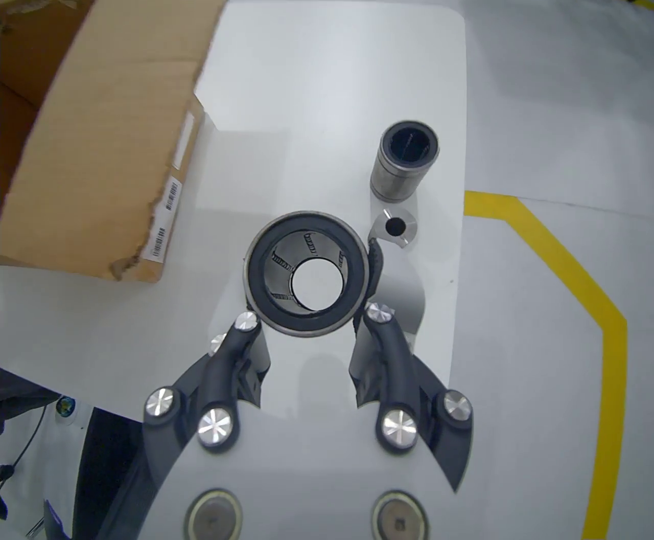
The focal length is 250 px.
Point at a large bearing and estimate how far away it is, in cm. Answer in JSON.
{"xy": [285, 255], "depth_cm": 11.5}
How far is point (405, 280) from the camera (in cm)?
9.1
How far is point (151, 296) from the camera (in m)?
0.28
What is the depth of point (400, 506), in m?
0.05
